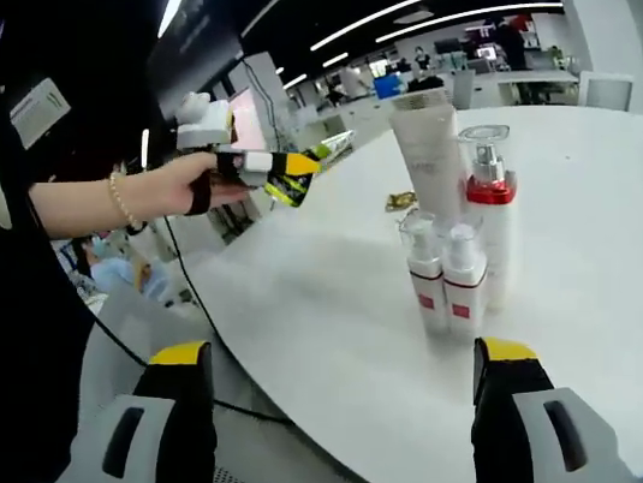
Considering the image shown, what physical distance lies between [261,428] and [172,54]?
106.0 cm

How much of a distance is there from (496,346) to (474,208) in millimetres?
115

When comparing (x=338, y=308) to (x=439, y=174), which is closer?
(x=439, y=174)

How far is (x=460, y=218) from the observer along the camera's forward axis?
0.607ft

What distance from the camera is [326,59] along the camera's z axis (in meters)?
4.472

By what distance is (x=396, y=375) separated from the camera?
0.665ft

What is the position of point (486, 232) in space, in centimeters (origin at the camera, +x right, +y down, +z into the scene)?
(12.4, -0.6, 16.4)

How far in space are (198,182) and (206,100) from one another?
103 millimetres

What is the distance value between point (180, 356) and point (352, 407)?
0.563 feet

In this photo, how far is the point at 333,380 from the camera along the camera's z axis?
0.745 feet

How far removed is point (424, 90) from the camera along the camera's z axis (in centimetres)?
208.4

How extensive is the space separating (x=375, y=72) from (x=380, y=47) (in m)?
0.613

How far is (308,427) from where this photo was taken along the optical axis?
0.627ft

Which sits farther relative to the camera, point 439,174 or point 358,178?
point 358,178

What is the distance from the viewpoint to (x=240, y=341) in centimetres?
33.1

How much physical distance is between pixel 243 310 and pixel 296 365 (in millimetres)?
166

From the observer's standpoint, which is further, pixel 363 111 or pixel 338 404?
pixel 363 111

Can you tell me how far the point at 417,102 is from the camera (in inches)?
91.69

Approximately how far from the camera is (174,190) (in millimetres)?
263

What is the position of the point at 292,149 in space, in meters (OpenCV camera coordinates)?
(-0.471, -1.442, 3.822)

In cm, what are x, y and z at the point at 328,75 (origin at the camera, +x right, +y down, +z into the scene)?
(9.0, -358.6, 466.2)

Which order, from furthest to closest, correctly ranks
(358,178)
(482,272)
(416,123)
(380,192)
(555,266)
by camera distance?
1. (358,178)
2. (380,192)
3. (555,266)
4. (416,123)
5. (482,272)

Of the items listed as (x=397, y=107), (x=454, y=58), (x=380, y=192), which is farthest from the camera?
(x=454, y=58)
